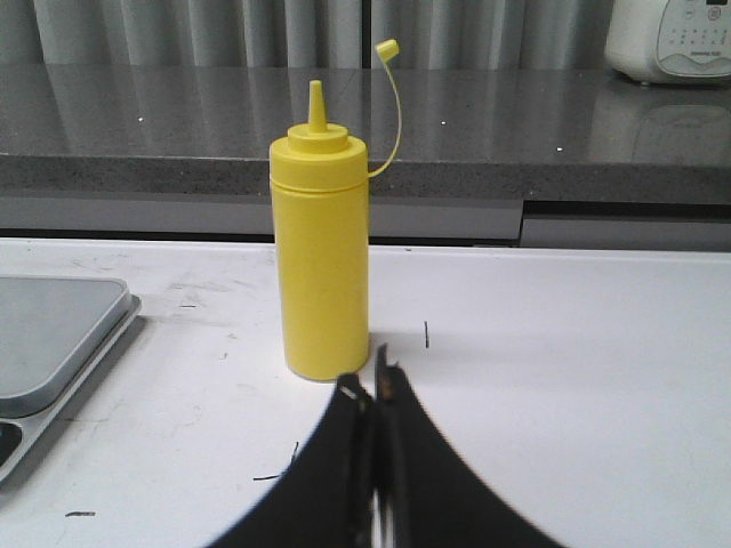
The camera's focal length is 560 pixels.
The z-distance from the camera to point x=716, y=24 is 786 mm.
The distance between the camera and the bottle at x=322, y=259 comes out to 354 mm.
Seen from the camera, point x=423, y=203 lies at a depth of 583 mm.
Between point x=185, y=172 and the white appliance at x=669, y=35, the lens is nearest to point x=185, y=172.
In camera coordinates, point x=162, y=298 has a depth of 509 mm.
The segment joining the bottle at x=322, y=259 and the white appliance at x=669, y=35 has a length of 713 mm.
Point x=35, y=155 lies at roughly 577 mm from the camera.
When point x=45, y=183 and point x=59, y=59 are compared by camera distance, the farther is point x=59, y=59.
